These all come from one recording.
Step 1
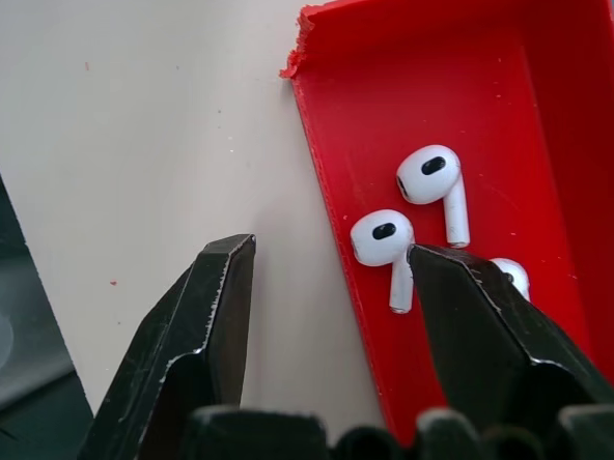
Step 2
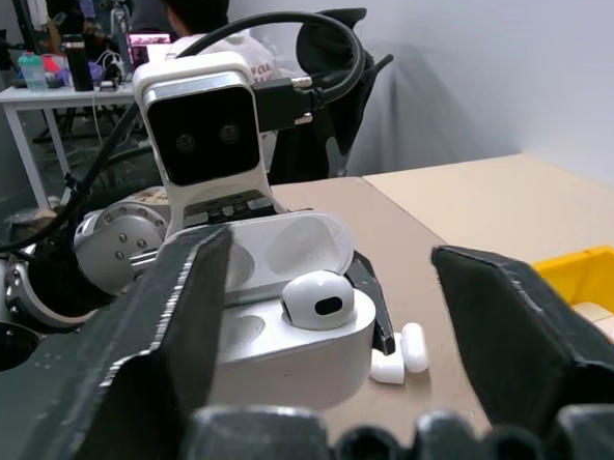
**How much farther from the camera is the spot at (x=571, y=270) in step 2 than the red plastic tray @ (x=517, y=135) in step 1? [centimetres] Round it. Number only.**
25

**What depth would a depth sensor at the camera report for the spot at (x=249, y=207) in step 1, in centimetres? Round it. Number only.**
11

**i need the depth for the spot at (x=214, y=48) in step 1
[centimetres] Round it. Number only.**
11

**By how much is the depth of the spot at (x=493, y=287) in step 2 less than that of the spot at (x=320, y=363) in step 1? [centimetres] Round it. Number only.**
4

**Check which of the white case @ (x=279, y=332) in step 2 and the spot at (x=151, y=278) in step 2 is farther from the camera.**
white case @ (x=279, y=332) in step 2

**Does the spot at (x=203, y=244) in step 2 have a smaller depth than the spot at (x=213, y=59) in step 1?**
Yes.

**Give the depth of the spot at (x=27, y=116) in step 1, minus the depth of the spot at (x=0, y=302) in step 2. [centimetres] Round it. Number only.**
-15

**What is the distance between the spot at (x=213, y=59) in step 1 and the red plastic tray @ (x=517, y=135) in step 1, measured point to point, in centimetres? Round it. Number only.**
9

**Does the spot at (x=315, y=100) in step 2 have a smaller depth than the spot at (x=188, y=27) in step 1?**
No.

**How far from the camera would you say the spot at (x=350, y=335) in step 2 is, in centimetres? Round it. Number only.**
10

